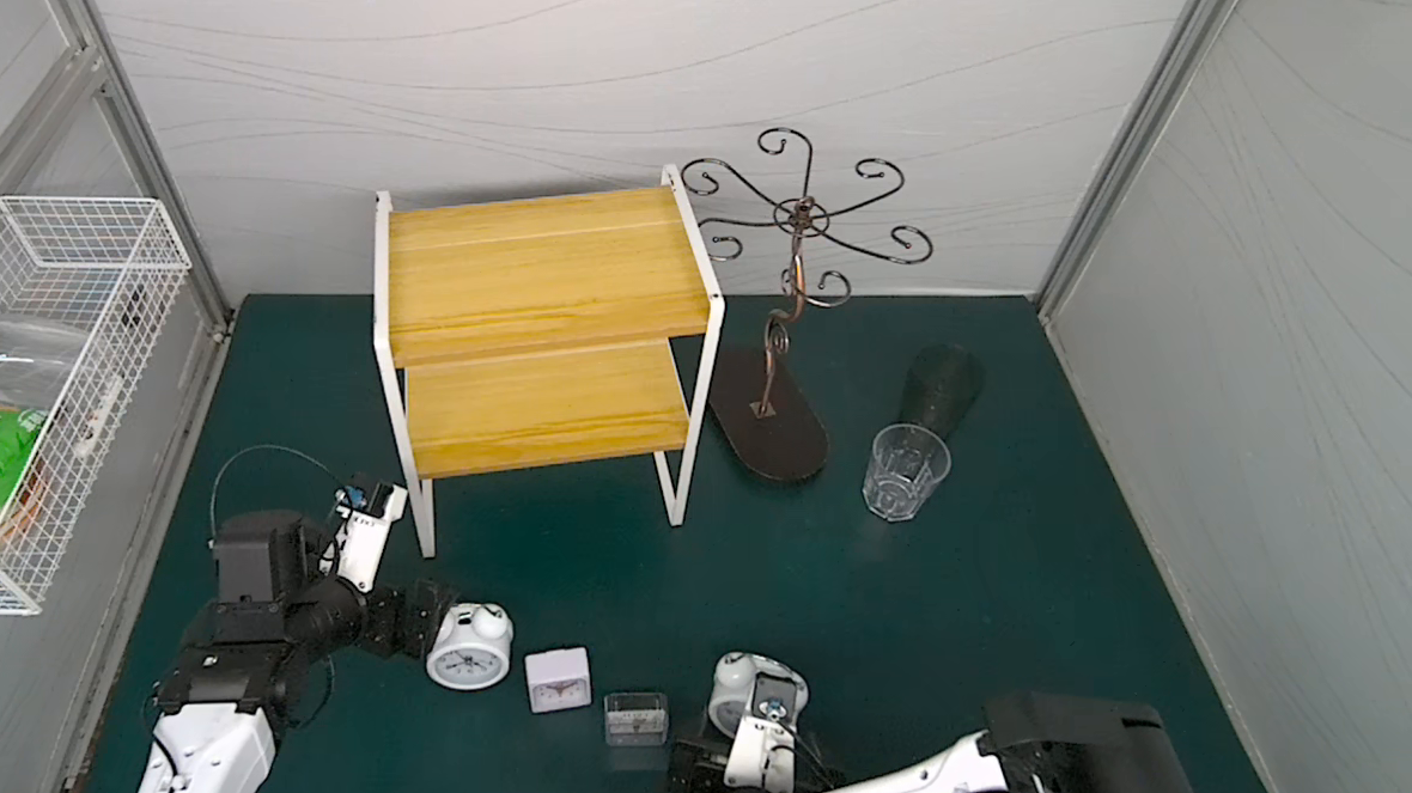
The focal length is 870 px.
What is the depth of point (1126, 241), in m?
1.12
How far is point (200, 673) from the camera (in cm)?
57.5
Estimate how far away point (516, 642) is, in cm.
88.2
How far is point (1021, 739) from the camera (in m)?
0.45
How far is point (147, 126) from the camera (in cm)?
103.1
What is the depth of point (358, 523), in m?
0.72
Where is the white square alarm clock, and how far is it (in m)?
(560, 678), 0.840 m
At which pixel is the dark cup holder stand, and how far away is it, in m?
(777, 414), 1.096 m
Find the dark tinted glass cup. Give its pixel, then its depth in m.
(942, 383), 0.984 m
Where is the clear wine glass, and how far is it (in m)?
(24, 361), 0.659 m
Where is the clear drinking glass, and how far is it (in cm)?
(908, 459), 102.0 cm
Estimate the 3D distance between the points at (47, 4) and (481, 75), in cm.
44.4
